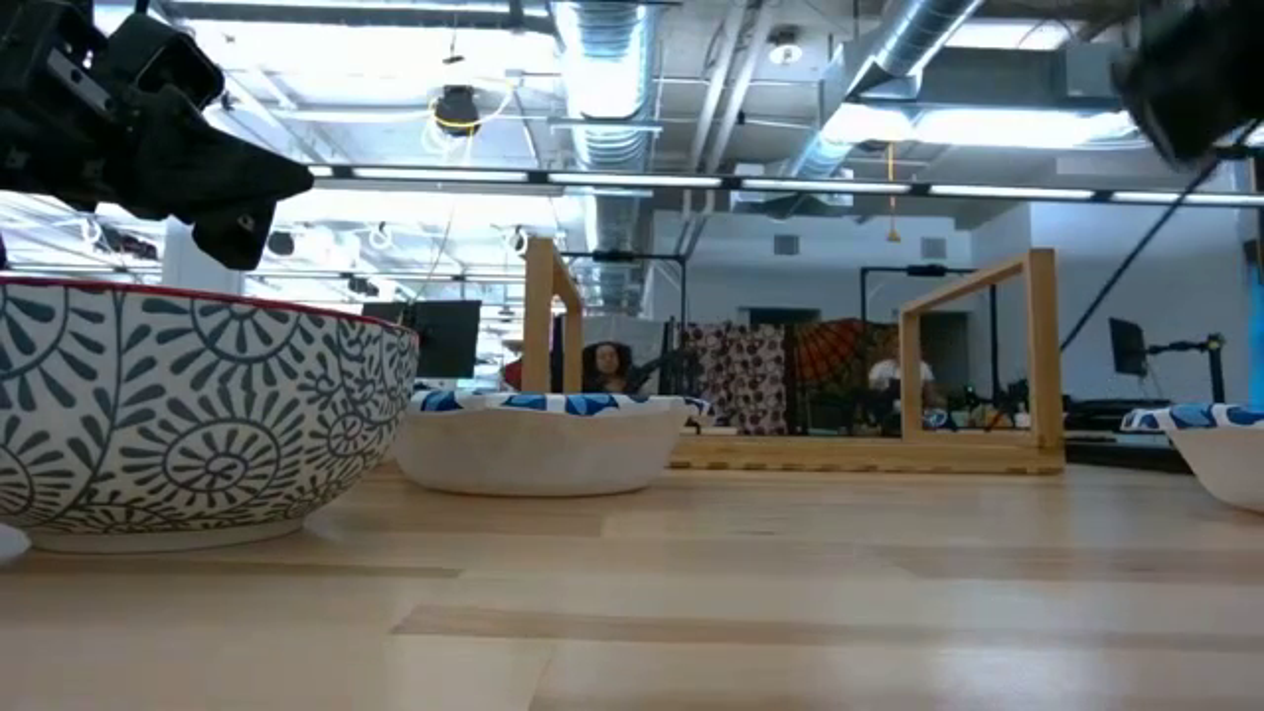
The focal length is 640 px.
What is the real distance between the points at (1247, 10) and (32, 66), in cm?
49.9
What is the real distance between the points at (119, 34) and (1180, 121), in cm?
53.8
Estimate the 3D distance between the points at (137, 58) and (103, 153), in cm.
6.2
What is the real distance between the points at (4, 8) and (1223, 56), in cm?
59.3
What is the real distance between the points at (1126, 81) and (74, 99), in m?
0.48
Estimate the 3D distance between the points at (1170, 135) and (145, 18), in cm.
53.0
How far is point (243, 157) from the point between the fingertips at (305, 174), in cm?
3.2
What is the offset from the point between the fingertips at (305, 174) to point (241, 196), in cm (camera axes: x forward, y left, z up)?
-0.1, 3.6, -1.3
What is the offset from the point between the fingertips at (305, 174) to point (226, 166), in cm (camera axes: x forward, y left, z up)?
-1.5, 3.6, 0.0
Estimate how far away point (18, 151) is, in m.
0.35
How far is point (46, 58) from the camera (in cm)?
28.6
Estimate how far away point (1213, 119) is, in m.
0.27
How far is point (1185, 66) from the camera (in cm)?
26.0
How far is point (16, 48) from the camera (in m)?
0.28
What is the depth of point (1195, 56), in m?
0.26
